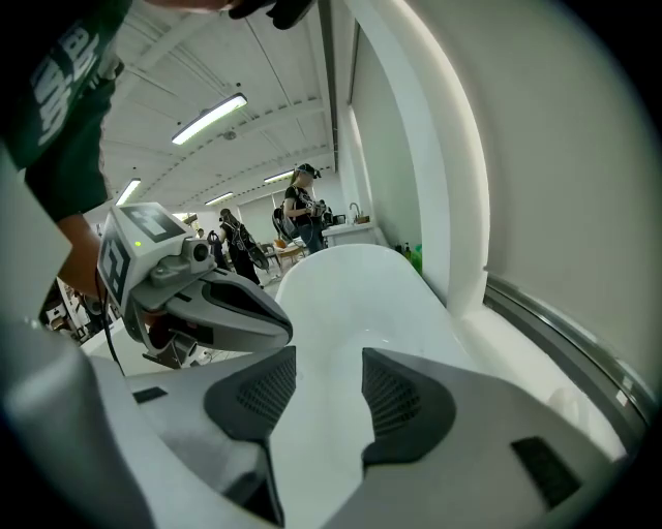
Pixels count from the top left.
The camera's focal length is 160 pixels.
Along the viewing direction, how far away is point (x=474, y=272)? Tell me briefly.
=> I'd estimate 44 centimetres.
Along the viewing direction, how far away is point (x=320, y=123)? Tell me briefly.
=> I'd estimate 214 centimetres.
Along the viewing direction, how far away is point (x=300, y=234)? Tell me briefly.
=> I'd estimate 160 centimetres.
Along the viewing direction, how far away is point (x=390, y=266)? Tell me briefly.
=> I'd estimate 86 centimetres.
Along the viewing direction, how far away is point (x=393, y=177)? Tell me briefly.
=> I'd estimate 110 centimetres.
